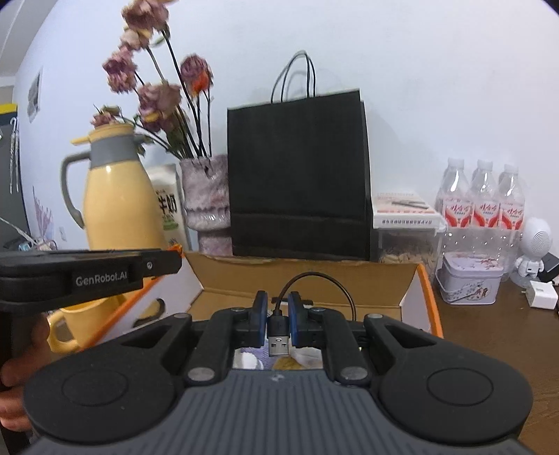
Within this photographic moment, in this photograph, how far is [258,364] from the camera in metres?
0.227

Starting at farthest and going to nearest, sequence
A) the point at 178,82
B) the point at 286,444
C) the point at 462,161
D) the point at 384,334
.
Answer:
the point at 178,82
the point at 462,161
the point at 384,334
the point at 286,444

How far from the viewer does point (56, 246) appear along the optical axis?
1.245 meters

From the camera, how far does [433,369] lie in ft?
0.165

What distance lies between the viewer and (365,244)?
15.62 inches

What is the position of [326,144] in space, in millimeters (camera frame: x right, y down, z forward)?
(74, -137, 381)

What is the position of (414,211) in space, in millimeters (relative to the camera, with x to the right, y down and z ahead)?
(191, -31, 332)

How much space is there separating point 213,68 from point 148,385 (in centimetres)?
65.3

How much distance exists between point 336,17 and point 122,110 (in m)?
0.694

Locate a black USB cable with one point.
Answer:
[278,327]

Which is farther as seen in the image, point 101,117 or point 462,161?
point 101,117

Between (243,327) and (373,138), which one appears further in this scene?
(373,138)

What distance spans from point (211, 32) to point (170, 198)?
1.420 feet

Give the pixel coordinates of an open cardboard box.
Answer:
(307, 280)

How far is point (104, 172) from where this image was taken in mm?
321

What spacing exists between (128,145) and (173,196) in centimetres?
17.1

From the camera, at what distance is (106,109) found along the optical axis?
48.1 centimetres

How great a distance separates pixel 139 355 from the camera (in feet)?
0.187

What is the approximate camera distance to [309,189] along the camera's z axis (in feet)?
1.366
